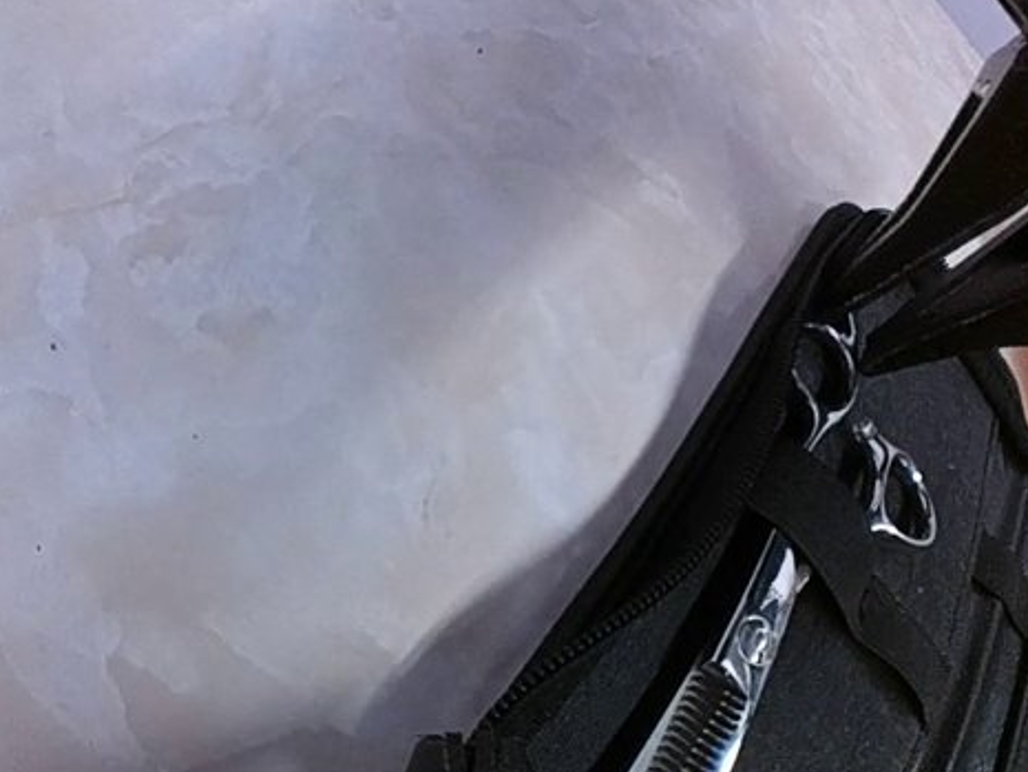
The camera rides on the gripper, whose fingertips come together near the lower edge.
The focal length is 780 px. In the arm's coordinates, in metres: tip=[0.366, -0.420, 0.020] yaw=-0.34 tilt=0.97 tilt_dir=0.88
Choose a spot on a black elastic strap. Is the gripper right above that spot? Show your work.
Black elastic strap: at (998, 574)
Where the gripper would land: (433, 765)
Offset right in the image ~ 0.153 m
Offset up in the image ~ 0.027 m
Image right, in the arm's axes = (cos(yaw), sin(yaw)) = (cos(-0.34), sin(-0.34)) = (0.943, -0.333)
Image up, in the arm's axes = (-sin(yaw), cos(yaw)) = (0.333, 0.943)
Move = offset right * image right + offset up * image up = 0.153 * (0.943, -0.333) + 0.027 * (0.333, 0.943) = (0.153, -0.025) m
Target = tip + move = (0.366, -0.420) + (0.153, -0.025) = (0.519, -0.445) m
Distance to move = sqrt(0.153**2 + (-0.025)**2) = 0.155 m
Lined up (within 0.02 m)? 0.155 >= 0.02, so no
